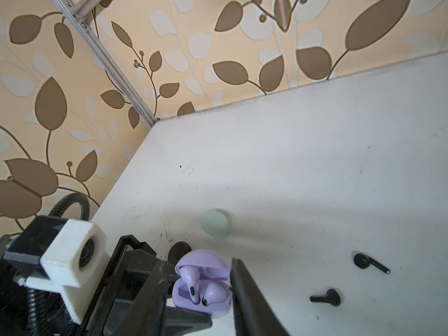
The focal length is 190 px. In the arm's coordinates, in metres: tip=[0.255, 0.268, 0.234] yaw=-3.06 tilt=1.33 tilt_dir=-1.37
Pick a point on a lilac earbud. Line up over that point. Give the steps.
Lilac earbud: at (215, 293)
Going straight down, the gripper lands: below the picture
Error right in the picture ≈ -0.017 m
Error up in the picture ≈ 0.008 m
Picture right, in the arm's axes = (cos(yaw), sin(yaw)) = (cos(-3.06), sin(-3.06)) = (-0.997, -0.082)
Picture up, in the arm's axes = (-sin(yaw), cos(yaw)) = (0.082, -0.997)
Move = error right × picture right + error up × picture up = -0.017 × (-0.997, -0.082) + 0.008 × (0.082, -0.997) = (0.018, -0.007) m
Goal = tip + move = (0.255, 0.268) + (0.018, -0.007) = (0.273, 0.261) m
Length of the move = √(0.018² + (-0.007)²) = 0.019 m
Lined up to begin with (within 0.02 m)? 0.019 < 0.02, so yes
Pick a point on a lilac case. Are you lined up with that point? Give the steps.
Lilac case: at (213, 267)
Going straight down, the gripper lands: below the picture
Error right in the picture ≈ -0.015 m
Error up in the picture ≈ 0.023 m
Picture right, in the arm's axes = (cos(yaw), sin(yaw)) = (cos(-3.06), sin(-3.06)) = (-0.997, -0.082)
Picture up, in the arm's axes = (-sin(yaw), cos(yaw)) = (0.082, -0.997)
Move = error right × picture right + error up × picture up = -0.015 × (-0.997, -0.082) + 0.023 × (0.082, -0.997) = (0.017, -0.022) m
Goal = tip + move = (0.255, 0.268) + (0.017, -0.022) = (0.272, 0.246) m
Length of the move = √(0.017² + (-0.022)²) = 0.028 m
Lined up (within 0.02 m)? 0.028 ≥ 0.02, so no
